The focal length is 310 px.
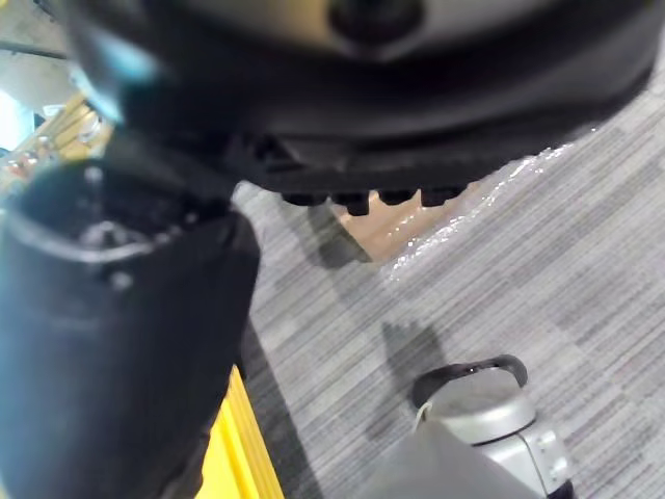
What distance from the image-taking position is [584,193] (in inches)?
23.37

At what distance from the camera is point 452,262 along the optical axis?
0.632 metres

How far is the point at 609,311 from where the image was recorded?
52.7 cm

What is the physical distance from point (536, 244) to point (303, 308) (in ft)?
1.598

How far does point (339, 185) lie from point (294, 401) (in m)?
0.668

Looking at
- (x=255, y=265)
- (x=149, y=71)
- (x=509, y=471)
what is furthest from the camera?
(x=509, y=471)

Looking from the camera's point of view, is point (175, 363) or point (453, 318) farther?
point (453, 318)

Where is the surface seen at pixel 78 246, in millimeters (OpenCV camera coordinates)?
(-34, -1, 40)

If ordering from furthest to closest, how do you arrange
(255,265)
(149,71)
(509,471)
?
(509,471)
(255,265)
(149,71)

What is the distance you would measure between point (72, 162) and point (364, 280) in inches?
25.48

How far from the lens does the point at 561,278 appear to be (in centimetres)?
56.3

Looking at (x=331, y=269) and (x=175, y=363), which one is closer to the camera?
(x=175, y=363)

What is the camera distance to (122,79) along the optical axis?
0.149 feet

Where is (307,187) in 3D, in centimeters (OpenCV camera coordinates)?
(-0.7, -1.5, 6.9)

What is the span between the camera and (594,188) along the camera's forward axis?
591 millimetres

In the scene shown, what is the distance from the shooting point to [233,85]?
0.047 metres

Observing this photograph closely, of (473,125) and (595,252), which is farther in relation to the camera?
(595,252)

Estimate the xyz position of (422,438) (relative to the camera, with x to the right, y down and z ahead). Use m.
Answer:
(0.059, 0.129, 0.223)

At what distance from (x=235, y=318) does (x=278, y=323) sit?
681mm

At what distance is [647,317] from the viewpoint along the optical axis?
0.508 m

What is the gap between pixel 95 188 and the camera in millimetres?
43

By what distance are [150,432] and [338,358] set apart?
630 mm

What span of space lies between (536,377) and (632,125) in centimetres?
52.7
